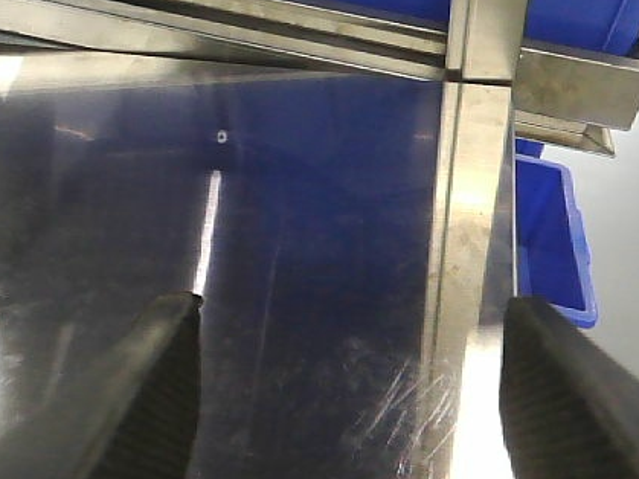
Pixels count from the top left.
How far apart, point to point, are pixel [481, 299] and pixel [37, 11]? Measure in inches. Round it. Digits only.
20

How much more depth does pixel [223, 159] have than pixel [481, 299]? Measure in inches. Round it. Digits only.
5

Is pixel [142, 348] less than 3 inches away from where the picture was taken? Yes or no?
no

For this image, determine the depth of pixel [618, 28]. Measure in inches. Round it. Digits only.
28

